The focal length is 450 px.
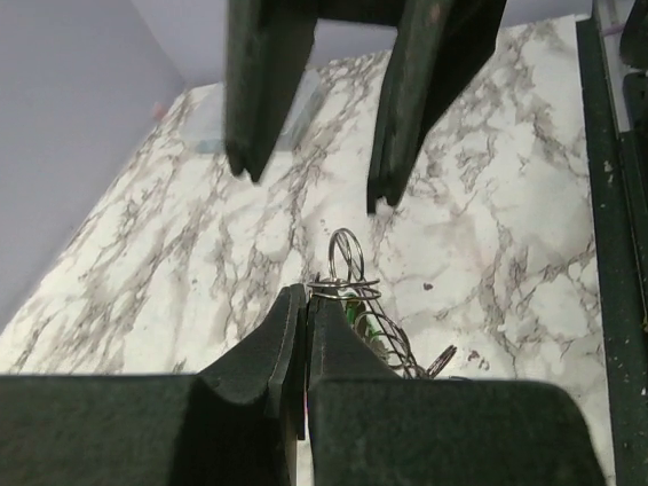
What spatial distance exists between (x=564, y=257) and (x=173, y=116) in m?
0.725

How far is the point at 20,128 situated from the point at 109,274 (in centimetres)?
25.5

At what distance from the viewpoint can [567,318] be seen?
1.147 ft

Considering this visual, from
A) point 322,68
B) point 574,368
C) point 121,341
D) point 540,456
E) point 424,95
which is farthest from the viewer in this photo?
point 322,68

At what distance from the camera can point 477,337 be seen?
36.6 cm

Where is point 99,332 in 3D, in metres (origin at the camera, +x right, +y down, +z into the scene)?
(-0.267, 0.107, 0.535)

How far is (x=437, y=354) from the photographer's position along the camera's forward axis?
1.208 ft

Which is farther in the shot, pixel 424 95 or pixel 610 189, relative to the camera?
pixel 610 189

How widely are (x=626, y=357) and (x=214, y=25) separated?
80.2cm

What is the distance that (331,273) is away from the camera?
1.495 ft

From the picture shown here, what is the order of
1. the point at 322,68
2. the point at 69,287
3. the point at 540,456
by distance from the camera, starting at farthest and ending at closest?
the point at 322,68, the point at 69,287, the point at 540,456

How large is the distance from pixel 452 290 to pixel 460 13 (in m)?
0.312

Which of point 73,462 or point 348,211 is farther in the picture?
point 348,211

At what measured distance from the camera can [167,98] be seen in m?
0.898

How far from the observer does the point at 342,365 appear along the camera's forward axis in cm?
8.4

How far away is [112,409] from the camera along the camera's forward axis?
0.033 metres

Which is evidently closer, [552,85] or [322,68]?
[552,85]

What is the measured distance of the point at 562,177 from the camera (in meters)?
0.437

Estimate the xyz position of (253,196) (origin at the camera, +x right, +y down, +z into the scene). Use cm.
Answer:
(-9.3, -6.1, 59.5)

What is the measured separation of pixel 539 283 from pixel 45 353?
558 millimetres

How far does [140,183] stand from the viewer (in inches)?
28.76

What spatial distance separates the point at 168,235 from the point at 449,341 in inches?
15.91

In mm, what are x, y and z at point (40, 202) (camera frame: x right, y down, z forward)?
(-422, -61, 671)
